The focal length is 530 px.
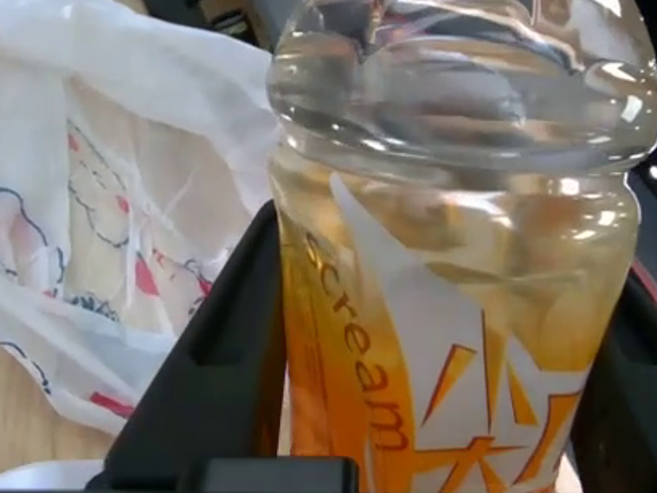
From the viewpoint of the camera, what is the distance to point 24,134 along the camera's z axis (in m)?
0.295

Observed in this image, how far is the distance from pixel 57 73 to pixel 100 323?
0.526 feet

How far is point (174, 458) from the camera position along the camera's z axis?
68 mm

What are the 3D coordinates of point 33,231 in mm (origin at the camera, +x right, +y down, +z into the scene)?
(-142, -8, 269)

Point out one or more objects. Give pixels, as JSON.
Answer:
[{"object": "orange-labelled bottle", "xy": [462, 182]}]

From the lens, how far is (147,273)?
13.64 inches

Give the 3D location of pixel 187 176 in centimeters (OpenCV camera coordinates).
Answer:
(-11.7, -5.9, 45.6)

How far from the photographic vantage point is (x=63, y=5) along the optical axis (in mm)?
300

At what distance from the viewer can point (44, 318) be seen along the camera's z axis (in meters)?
0.229

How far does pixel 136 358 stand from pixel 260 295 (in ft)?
0.633

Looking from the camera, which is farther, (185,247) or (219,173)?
(219,173)

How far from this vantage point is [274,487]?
62 mm

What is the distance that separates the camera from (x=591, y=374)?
0.084 metres

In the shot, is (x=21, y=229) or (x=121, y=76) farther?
(x=121, y=76)

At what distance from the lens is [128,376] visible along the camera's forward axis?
0.818ft

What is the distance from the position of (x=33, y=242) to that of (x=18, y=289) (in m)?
0.041

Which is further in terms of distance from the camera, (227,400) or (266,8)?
(266,8)

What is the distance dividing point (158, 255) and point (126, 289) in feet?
0.184
